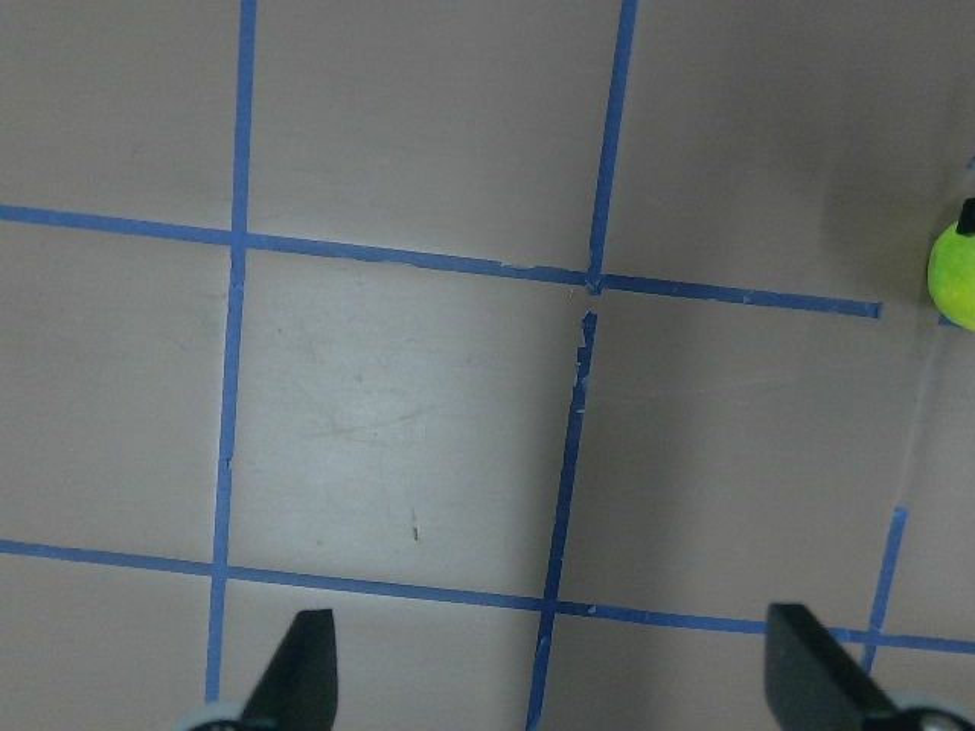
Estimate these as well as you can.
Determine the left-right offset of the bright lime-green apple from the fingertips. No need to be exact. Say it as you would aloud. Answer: Twenty-seven centimetres right.
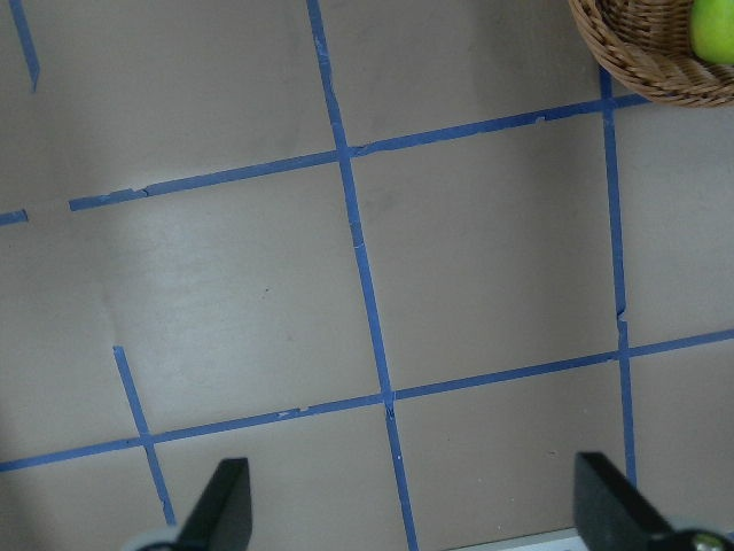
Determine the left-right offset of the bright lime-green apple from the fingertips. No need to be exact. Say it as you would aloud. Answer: Twenty-five centimetres right.
